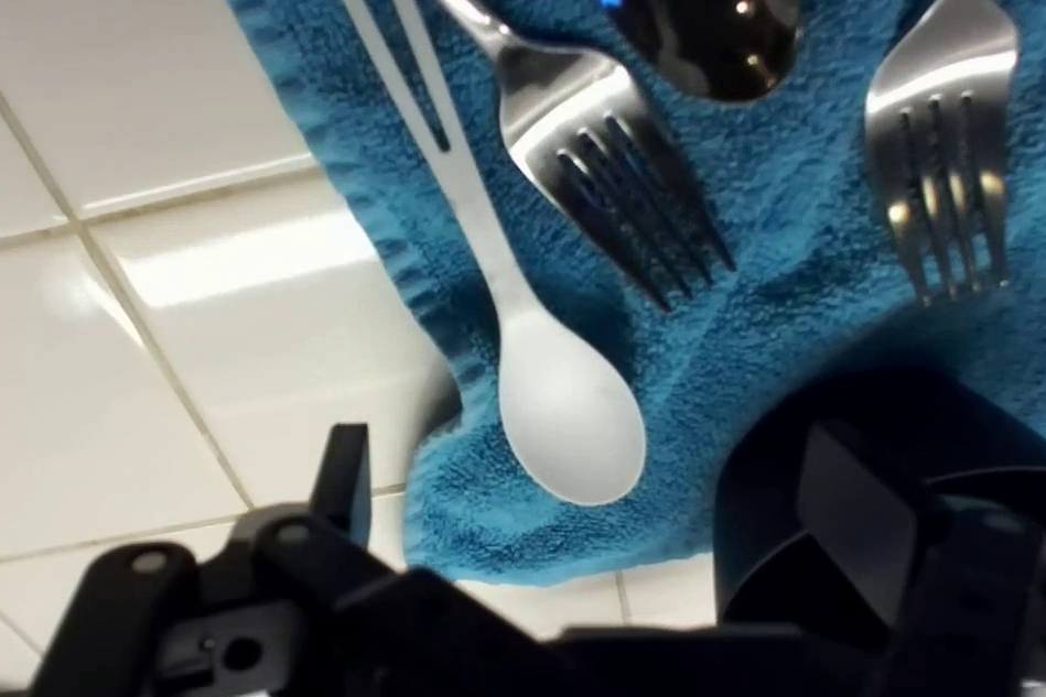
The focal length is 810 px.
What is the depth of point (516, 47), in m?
0.154
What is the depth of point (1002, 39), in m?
0.156
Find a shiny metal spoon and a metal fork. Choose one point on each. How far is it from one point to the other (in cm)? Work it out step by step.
Shiny metal spoon: at (699, 3), depth ≈ 14.8 cm
Metal fork: at (939, 91), depth ≈ 16.2 cm
Offset across the image ≈ 5.4 cm
Depth offset = 16.2 - 14.8 = 1.4 cm
Straight-line distance = √(offset across the image² + depth offset²) = √(5.4² + 1.4²) = 5.6 cm
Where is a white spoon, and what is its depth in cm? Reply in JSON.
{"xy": [571, 416], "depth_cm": 20.7}
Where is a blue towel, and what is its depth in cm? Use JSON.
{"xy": [811, 314], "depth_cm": 20.0}
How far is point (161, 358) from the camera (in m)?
0.215
